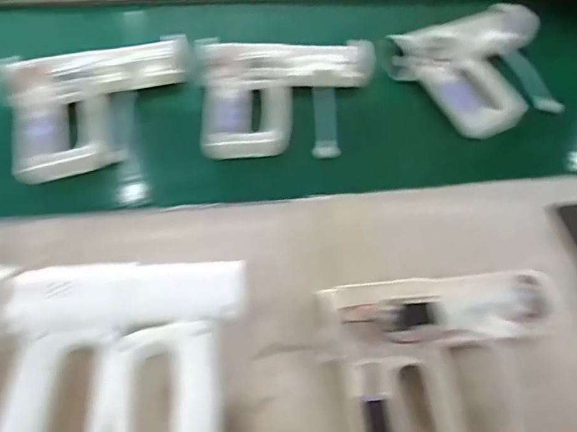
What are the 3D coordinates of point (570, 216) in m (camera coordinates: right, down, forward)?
(0.310, 0.000, 0.570)

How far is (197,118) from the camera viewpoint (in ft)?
1.950

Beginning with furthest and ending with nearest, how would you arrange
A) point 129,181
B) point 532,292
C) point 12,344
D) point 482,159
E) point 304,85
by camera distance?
point 482,159 → point 304,85 → point 129,181 → point 532,292 → point 12,344

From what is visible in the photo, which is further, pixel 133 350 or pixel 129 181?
pixel 129 181

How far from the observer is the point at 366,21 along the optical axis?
84.4 cm

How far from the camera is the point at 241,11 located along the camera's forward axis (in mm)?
802

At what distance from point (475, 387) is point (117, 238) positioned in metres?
0.351

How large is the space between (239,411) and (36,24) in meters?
0.665

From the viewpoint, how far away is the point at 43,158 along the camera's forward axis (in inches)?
21.32

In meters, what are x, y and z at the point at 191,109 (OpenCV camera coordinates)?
(-0.117, -0.127, 0.600)

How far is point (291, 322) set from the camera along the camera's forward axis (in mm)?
456

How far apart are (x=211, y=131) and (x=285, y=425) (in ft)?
1.096

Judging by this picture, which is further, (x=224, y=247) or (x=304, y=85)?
(x=304, y=85)

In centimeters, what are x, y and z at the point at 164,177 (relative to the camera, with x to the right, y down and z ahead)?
(-14.4, -4.5, 57.8)

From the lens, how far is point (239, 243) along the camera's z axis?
0.478 metres

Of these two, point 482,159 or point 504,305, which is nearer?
point 504,305

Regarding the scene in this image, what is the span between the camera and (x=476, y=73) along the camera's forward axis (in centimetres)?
67.0

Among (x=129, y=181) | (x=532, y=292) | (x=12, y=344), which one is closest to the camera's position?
(x=12, y=344)

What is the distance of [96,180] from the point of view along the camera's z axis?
22.29 inches

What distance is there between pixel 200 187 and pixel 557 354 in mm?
393

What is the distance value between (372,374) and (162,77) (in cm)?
42.3

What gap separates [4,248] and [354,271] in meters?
0.336

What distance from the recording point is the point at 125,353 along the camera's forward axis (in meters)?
0.419
